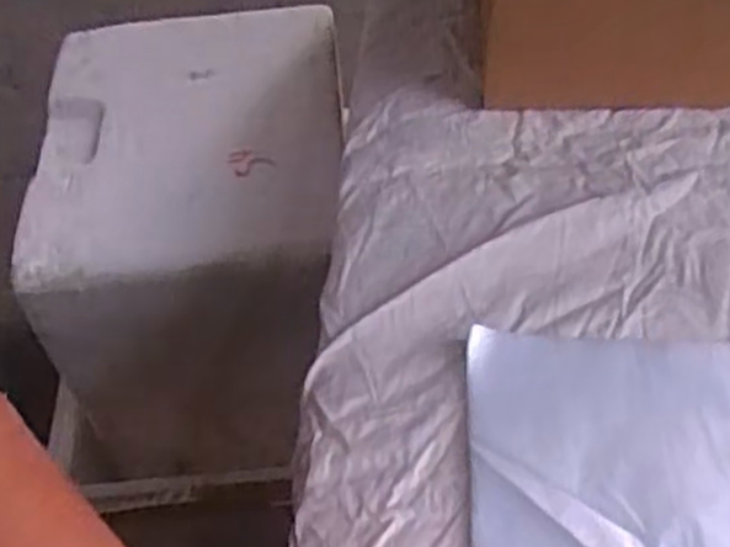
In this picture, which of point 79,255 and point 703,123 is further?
point 79,255

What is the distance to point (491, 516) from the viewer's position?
0.37 metres

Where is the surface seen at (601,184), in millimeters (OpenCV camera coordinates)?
(127, -48, 481)

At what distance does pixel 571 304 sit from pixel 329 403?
12.8cm

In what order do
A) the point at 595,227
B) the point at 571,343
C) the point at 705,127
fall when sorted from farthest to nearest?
1. the point at 705,127
2. the point at 595,227
3. the point at 571,343

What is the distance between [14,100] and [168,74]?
0.89 meters

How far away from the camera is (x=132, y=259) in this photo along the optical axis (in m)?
0.69

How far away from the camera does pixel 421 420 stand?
0.40 meters

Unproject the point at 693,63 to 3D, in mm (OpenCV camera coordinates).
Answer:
(181, -116, 491)

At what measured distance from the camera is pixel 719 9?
0.46 meters

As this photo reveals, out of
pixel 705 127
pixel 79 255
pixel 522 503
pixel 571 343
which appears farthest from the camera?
pixel 79 255

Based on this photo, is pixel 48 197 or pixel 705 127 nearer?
pixel 705 127

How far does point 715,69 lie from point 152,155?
46.6cm

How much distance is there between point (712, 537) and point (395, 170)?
10.18 inches

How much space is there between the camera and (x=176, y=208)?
28.07 inches

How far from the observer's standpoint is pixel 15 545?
0.29 meters

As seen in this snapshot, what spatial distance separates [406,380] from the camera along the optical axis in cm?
42.1

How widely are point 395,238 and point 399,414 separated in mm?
111

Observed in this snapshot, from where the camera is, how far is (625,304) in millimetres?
435

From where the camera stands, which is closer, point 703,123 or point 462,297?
point 462,297

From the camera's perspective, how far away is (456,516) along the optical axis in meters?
0.37

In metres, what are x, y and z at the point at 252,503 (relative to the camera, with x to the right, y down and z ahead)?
(-0.100, 0.204, 0.799)

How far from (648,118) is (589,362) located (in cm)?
18.2
